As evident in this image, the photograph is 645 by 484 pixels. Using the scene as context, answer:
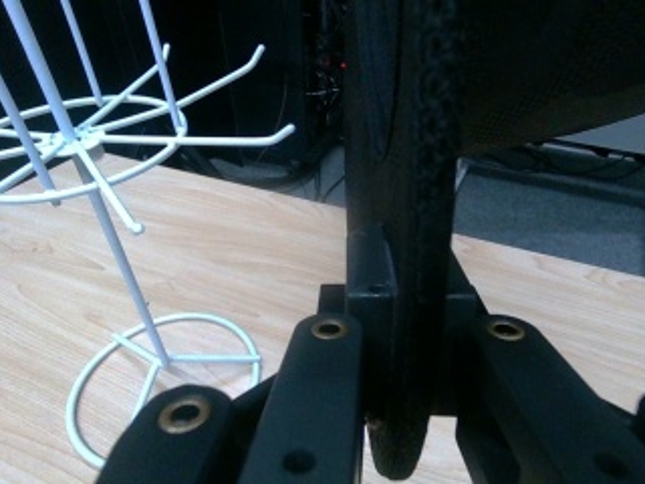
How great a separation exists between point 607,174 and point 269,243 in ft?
6.088

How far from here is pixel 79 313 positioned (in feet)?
1.331

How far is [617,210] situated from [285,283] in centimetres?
164.2

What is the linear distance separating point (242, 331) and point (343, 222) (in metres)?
0.189

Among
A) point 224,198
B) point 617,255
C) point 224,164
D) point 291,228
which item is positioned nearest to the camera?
point 291,228

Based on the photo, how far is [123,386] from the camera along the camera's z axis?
0.342 meters

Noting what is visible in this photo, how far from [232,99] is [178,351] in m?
1.589

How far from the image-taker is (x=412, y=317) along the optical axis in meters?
0.063

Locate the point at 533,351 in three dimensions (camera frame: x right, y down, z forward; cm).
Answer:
(3.3, 1.7, 6.6)

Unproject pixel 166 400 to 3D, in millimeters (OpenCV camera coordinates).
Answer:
(-21, 22, 61)

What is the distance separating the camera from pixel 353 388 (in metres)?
0.061

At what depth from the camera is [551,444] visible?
1.96 inches

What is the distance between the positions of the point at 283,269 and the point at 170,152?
257 millimetres

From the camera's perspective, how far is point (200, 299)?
1.363 ft

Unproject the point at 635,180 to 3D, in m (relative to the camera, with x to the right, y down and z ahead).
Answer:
(1.320, -0.259, 1.759)

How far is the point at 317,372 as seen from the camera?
0.211 ft

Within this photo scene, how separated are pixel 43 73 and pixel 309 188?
163.4 cm

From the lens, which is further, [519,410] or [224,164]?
[224,164]

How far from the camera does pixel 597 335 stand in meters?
0.361

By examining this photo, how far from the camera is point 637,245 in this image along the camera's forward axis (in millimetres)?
1417

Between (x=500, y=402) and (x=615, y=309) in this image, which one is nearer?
(x=500, y=402)

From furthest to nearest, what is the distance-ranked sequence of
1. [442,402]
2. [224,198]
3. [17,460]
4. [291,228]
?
[224,198], [291,228], [17,460], [442,402]

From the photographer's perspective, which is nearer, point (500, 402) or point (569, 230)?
point (500, 402)
